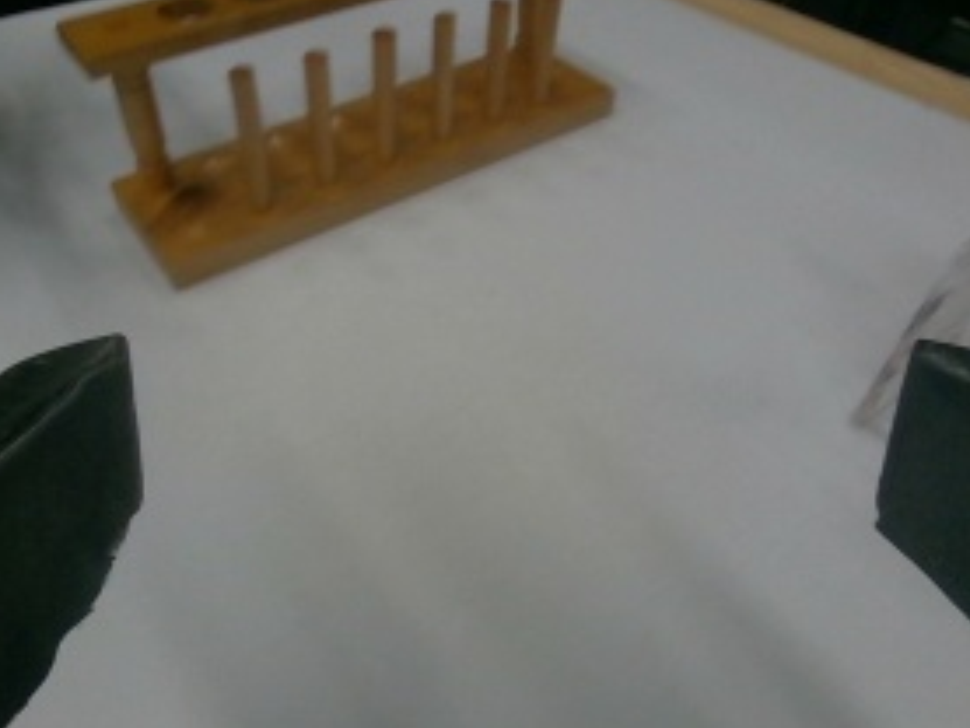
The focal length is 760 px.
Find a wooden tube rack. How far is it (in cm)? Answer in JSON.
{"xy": [222, 204], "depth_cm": 31.5}
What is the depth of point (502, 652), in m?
0.197
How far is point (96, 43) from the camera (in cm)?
26.2
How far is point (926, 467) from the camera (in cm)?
7.9
